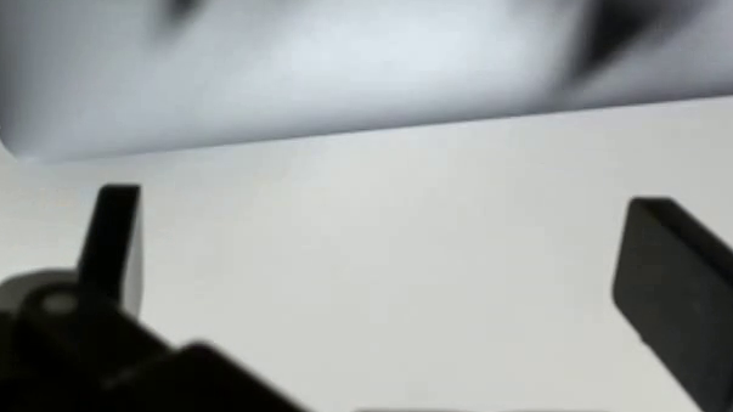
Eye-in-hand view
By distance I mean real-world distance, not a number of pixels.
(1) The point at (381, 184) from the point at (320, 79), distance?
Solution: About 0.037 m.
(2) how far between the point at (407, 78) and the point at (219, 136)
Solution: About 0.049 m.
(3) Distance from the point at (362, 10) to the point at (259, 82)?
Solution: About 0.030 m.
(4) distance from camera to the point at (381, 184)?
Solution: About 0.235 m.
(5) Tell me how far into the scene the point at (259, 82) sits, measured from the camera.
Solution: About 0.211 m.
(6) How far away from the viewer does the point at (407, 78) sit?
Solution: About 0.210 m.
